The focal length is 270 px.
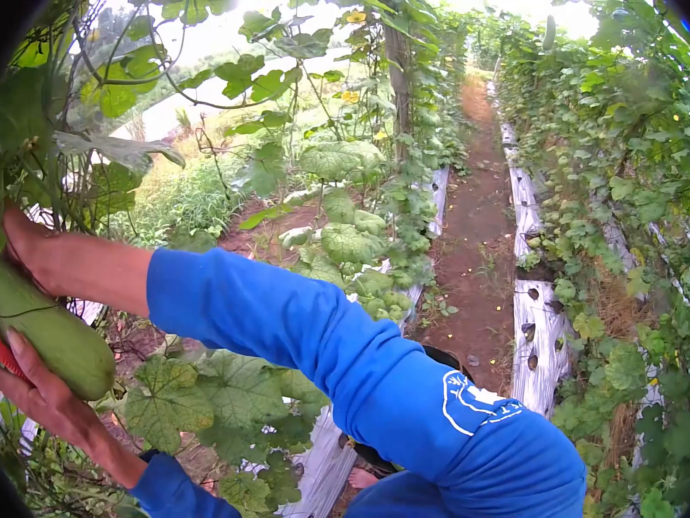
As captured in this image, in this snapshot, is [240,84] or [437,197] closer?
[240,84]

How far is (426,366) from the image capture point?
0.590 ft

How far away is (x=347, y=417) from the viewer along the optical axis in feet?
0.541

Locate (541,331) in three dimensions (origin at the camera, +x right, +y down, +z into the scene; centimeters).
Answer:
(131.0, 47.2, 136.2)

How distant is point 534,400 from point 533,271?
1.026 metres

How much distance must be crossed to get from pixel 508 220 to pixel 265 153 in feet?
8.040

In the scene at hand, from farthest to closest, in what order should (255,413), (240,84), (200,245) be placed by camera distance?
(240,84), (255,413), (200,245)

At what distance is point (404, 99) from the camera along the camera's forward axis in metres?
1.203

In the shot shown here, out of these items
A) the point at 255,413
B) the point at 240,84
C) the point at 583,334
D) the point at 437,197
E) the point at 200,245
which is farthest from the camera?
the point at 437,197

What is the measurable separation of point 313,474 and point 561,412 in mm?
1276

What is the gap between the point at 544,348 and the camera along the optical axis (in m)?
1.275

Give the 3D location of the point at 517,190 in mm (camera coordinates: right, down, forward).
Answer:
(1938, -807, 2472)

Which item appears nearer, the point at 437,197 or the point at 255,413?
the point at 255,413

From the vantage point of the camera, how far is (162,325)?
0.163 metres

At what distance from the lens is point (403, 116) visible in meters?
1.273

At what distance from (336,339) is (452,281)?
183.7 cm

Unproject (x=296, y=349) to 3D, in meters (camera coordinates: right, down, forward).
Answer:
(-0.039, 0.070, 0.196)

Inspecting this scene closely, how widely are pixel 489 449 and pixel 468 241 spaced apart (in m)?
2.267

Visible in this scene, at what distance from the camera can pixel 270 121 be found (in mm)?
615

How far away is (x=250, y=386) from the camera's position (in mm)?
384

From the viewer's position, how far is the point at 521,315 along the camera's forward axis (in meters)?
1.528

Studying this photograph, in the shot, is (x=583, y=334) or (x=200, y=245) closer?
(x=200, y=245)

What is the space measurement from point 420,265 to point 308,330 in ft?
5.313
